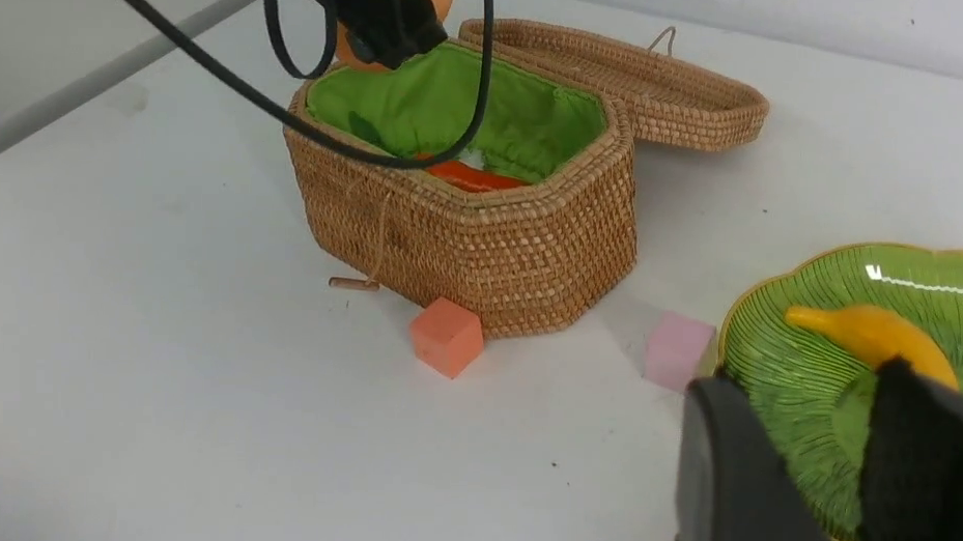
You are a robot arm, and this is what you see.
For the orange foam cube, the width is 48 millimetres.
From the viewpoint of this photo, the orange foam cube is 634 millimetres away.
